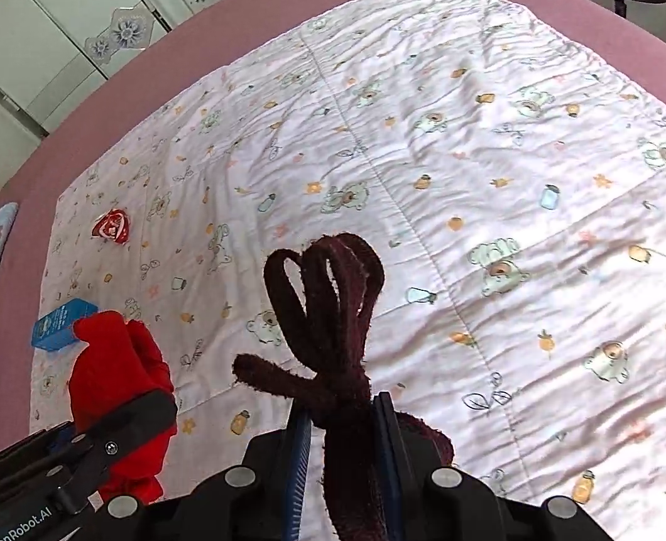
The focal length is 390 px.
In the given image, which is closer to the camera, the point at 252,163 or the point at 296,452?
the point at 296,452

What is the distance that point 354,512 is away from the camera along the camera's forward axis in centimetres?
9.7

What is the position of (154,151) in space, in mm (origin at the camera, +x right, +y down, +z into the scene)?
(-343, -237, 669)

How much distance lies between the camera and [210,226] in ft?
1.568

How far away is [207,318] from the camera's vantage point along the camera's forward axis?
405 mm

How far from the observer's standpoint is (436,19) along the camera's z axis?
0.524m

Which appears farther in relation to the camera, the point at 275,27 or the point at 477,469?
the point at 275,27

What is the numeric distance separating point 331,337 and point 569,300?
0.234 meters

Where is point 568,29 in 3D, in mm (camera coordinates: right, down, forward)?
(352, -381, 422)

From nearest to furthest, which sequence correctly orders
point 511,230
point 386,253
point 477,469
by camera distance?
point 477,469, point 511,230, point 386,253

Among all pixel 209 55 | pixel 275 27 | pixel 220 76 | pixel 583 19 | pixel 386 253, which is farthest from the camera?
pixel 209 55

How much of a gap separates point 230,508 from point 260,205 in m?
0.421

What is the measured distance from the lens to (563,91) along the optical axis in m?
0.359

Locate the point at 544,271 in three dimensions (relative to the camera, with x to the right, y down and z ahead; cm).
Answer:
(17.3, -0.3, 28.3)

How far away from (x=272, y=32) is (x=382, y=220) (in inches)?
26.47

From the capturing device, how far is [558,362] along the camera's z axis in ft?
0.806

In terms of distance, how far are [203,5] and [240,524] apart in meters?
3.018

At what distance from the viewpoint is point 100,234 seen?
1.892ft

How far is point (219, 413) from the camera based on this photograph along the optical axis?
0.343 m

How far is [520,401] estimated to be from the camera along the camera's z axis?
24.5 centimetres

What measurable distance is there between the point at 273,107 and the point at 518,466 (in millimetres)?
563

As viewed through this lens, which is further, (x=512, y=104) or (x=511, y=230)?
(x=512, y=104)
